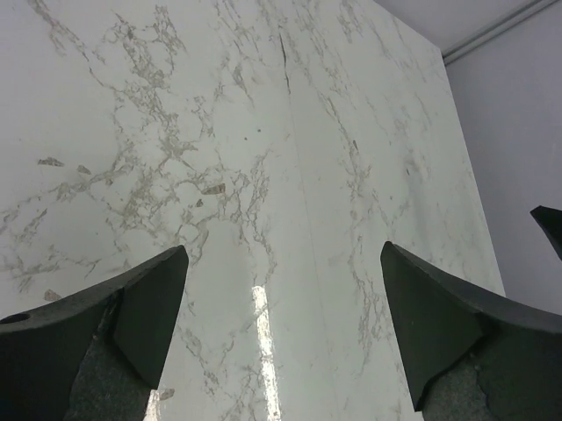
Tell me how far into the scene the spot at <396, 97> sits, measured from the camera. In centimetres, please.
approximately 59.2cm

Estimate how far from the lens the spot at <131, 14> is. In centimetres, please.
approximately 30.5cm

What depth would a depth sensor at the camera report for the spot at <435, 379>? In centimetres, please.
approximately 9.6cm

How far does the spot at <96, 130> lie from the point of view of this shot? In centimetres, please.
approximately 26.0cm

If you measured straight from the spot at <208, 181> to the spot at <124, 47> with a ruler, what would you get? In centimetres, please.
approximately 13.4cm

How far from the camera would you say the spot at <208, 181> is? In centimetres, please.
approximately 31.2cm

